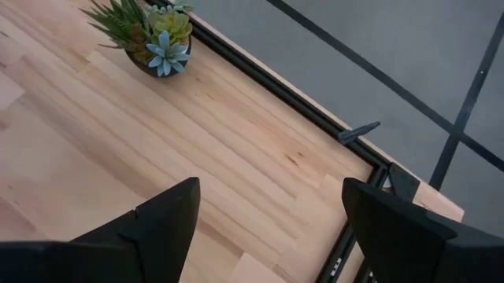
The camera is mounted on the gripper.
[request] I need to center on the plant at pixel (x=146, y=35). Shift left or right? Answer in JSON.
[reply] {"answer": "left"}
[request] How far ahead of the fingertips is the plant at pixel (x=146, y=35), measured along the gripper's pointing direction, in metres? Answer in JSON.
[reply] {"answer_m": 0.287}
